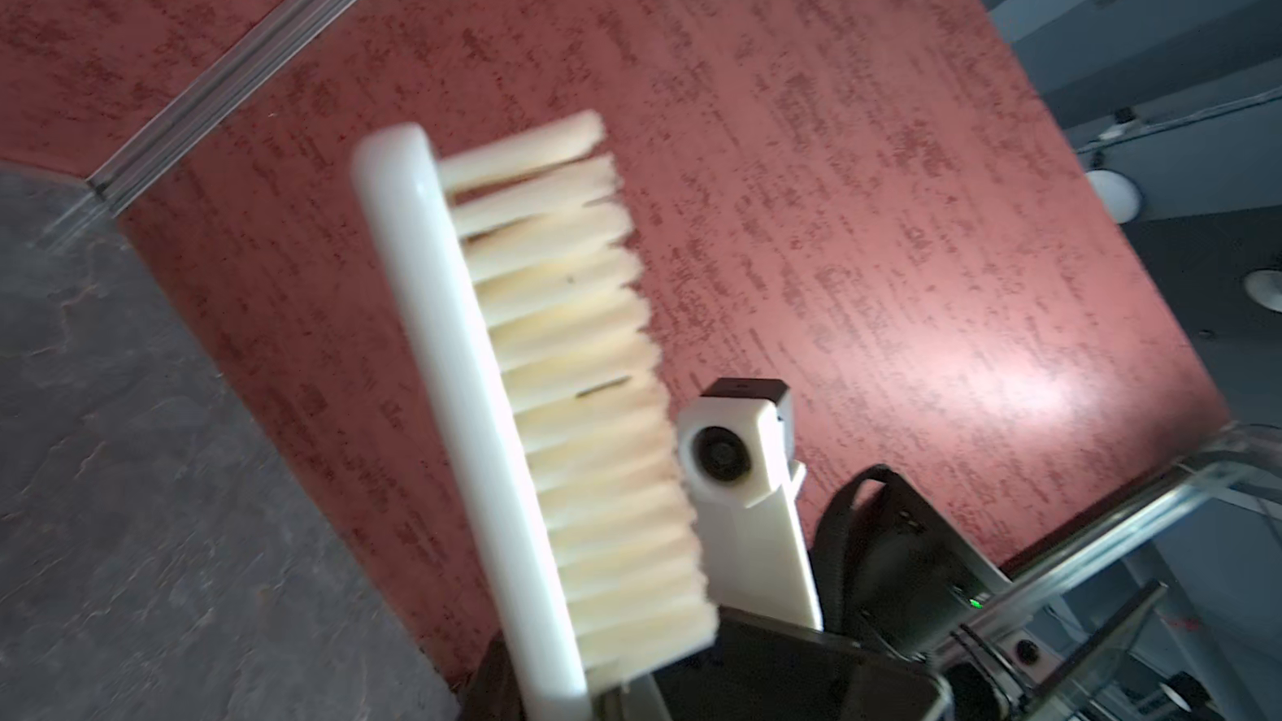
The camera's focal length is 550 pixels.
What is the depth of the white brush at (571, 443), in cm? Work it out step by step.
True size ≈ 3.0 cm
Edges: (456, 477), (667, 416)
Size in the image = √((667 - 456)² + (477 - 416)²) = 220 px
Distance = focal length × true size / size in the image = 550 × 3.0 / 220 = 7.5 cm
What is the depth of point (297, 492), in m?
0.624
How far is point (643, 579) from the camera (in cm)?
7.8
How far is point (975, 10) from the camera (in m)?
0.612
